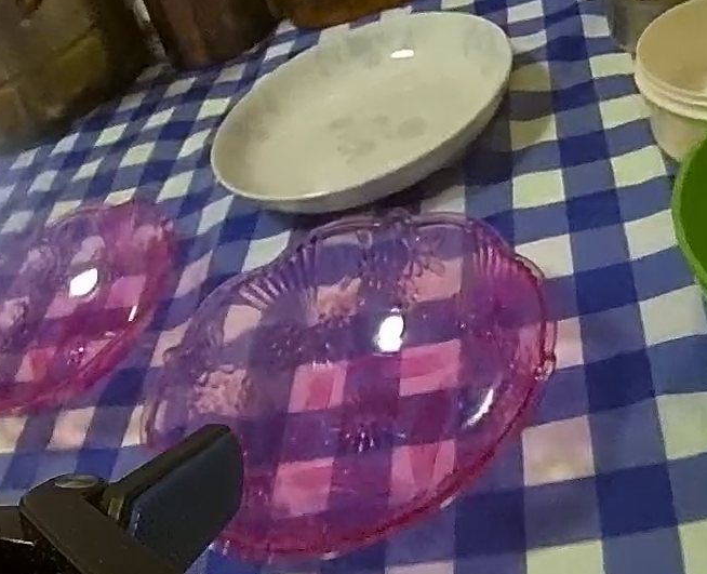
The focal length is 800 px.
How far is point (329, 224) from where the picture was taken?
452 mm

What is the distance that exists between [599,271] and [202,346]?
0.21 metres

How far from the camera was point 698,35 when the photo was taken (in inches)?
16.53

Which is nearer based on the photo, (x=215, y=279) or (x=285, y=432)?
(x=285, y=432)

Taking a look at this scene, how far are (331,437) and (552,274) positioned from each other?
0.13 m

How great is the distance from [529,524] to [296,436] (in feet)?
0.40

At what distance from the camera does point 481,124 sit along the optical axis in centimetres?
44.4

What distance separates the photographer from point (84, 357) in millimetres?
485

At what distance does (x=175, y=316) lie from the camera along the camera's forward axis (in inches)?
18.96

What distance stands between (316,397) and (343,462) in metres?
0.04

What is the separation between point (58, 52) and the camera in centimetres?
72.7

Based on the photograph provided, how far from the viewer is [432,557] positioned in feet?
0.96

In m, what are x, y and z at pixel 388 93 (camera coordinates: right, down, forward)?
(0.023, -0.134, 0.552)

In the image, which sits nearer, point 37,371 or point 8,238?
point 37,371

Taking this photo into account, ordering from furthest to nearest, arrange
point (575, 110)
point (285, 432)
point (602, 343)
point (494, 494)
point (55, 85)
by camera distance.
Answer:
point (55, 85) → point (575, 110) → point (285, 432) → point (602, 343) → point (494, 494)

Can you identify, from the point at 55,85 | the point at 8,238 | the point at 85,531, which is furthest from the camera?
the point at 55,85

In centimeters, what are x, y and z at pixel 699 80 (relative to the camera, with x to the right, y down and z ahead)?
(20.0, -12.1, 43.0)

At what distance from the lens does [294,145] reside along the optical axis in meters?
0.55

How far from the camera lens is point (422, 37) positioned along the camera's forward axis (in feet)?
1.82

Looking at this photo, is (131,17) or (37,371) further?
(131,17)

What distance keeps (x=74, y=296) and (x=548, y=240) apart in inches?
12.95

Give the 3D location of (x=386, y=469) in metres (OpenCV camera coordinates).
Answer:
(0.012, 0.076, 0.332)

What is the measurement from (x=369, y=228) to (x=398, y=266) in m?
0.03
